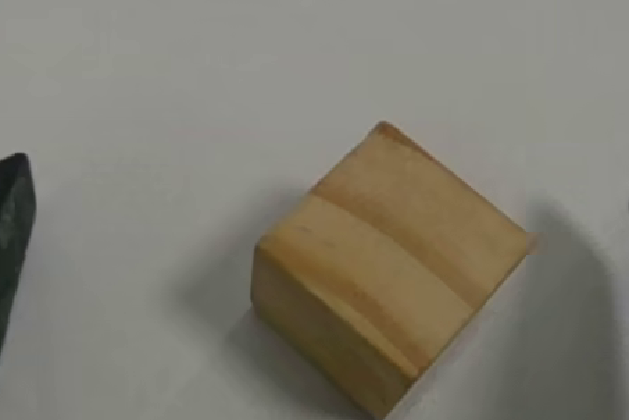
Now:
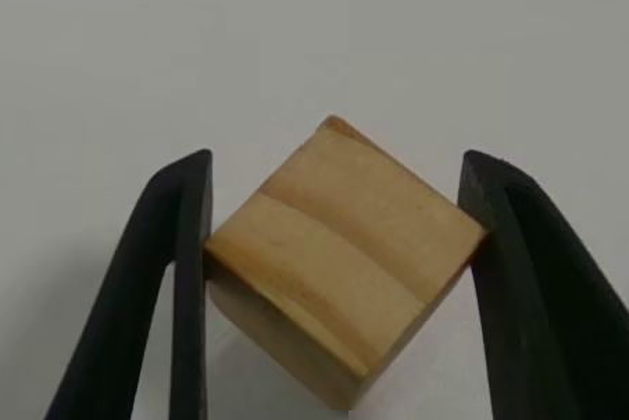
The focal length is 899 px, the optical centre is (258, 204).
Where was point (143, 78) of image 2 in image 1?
[120, 9]
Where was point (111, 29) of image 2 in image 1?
out of view
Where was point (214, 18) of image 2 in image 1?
out of view
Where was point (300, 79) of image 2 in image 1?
[297, 11]
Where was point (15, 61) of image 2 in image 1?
out of view
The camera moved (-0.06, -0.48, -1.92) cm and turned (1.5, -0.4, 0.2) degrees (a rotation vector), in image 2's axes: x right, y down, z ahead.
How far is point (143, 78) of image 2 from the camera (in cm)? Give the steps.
Match in image 1: (120, 9)
Lens distortion: small
Without the rotation = (120, 9) rotated by (-1.5, 0.4, -0.2) degrees = (126, 34)
Disparity in y = 34 - 78 = -44 px
Pixels from centre = 34 - 204 = -170 px
Depth = (focal length * move down - pixels from centre * move ahead) / disparity = (899 * (-0.48) - (-170) * (-1.92)) / (-44) = (-431.52 - 326.4) / (-44) = -757.92 / (-44) = 17.2 cm
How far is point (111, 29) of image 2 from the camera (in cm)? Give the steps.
Match in image 1: out of view, so can't triangulate
Depth by eye: about 18.0 cm
